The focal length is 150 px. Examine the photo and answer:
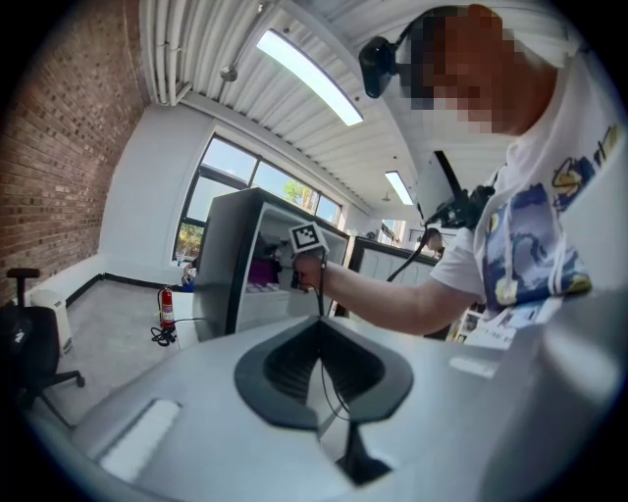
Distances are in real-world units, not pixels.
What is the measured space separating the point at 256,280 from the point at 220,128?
2.677 meters

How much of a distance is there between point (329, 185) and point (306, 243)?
327.5 centimetres

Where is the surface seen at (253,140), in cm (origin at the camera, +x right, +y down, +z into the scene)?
(-105.3, -173.0, 201.5)

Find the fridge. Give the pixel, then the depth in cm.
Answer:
(231, 264), 23.9 cm

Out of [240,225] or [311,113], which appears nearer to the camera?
[240,225]

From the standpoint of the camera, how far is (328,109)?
56.20 inches

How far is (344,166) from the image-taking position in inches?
104.37

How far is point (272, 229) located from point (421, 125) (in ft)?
6.670

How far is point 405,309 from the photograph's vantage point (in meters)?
0.253

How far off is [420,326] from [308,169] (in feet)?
10.044

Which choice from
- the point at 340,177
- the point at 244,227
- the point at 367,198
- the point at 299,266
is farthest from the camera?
the point at 367,198

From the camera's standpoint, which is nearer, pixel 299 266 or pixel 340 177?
pixel 299 266

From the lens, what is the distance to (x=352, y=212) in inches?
158.11

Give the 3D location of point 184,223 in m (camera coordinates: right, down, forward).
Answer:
(-2.062, -0.344, 1.820)

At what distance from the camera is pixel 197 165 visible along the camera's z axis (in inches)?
64.42

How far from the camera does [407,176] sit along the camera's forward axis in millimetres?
2320

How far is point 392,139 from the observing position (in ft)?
5.306

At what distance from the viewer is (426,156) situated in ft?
5.408
